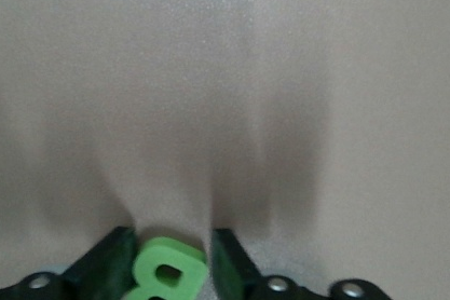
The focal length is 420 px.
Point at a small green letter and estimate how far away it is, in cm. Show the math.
Pixel: (171, 269)
Edges: (132, 271), (194, 299)
Span in the image = sqrt((194 - 132)^2 + (299 - 271)^2) = 68 px
Real span ≈ 2.3 cm
Depth = focal length * real span / span in the image = 420 * 2.3 / 68 = 14.2 cm
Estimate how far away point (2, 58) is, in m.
0.143
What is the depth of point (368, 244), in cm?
15.2
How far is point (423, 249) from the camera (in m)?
0.152
